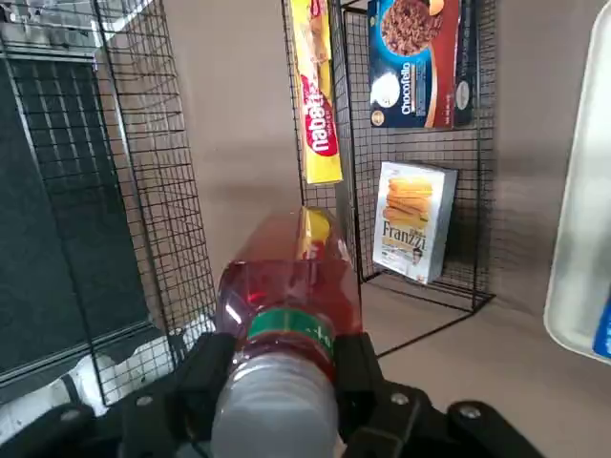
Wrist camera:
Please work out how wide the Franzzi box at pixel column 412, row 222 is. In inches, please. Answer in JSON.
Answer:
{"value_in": 4.0}
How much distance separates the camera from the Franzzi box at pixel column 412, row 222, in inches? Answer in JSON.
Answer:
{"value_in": 19.7}
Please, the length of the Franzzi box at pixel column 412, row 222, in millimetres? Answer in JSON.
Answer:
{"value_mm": 159}
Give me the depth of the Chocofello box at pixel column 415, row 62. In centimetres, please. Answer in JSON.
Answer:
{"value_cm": 43.1}
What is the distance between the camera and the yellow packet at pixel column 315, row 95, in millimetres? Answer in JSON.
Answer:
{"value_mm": 354}
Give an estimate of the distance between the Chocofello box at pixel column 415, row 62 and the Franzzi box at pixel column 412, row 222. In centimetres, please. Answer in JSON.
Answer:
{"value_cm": 20.0}
